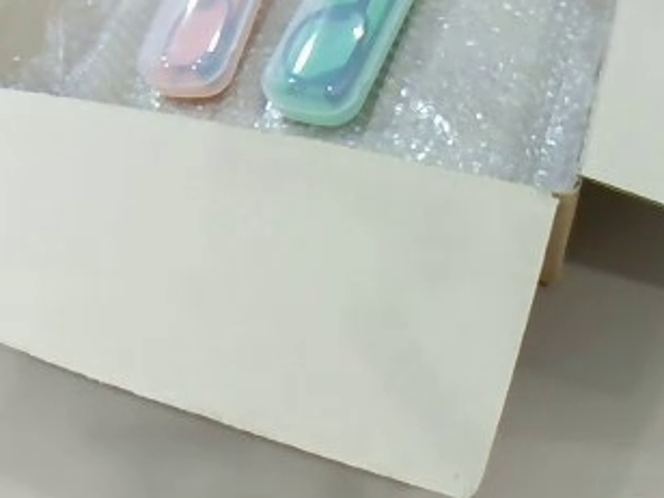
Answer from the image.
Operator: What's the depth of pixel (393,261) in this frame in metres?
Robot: 0.323 meters
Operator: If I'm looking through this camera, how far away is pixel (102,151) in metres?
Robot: 0.376 meters
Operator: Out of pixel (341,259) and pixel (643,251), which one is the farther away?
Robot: pixel (643,251)
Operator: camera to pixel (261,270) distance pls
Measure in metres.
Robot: 0.337 meters
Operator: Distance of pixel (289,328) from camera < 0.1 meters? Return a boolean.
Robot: false
